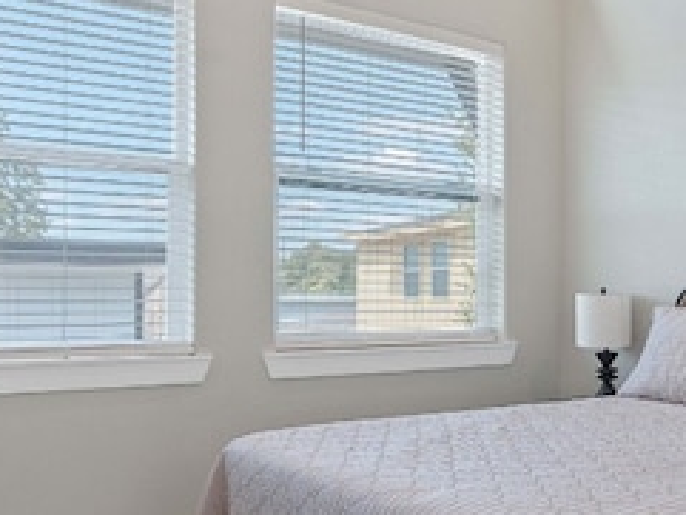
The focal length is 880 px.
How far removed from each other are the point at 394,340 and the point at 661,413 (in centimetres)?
130

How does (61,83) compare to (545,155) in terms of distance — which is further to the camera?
(545,155)

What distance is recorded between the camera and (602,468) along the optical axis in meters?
1.95

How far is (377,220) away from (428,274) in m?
0.35

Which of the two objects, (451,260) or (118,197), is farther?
(451,260)

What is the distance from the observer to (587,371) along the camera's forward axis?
4.05 m

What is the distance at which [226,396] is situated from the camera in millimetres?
3365

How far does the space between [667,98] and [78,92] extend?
2301 mm

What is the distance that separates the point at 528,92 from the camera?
4.15 meters

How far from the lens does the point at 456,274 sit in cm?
401

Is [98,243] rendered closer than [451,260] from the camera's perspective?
Yes

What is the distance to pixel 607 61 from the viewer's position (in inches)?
157

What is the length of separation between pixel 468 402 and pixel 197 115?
168 centimetres

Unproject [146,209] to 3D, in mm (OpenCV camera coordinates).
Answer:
(-674, -161, 3307)

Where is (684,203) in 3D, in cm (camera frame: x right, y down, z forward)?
(144, -23, 354)

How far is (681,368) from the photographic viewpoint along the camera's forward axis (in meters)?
3.01

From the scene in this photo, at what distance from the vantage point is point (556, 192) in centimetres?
422

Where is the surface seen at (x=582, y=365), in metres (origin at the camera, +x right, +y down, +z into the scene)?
(1.16, 0.52, 4.09)

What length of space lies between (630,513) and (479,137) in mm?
2764

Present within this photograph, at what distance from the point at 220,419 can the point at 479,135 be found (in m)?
1.75

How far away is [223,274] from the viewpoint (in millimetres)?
3384
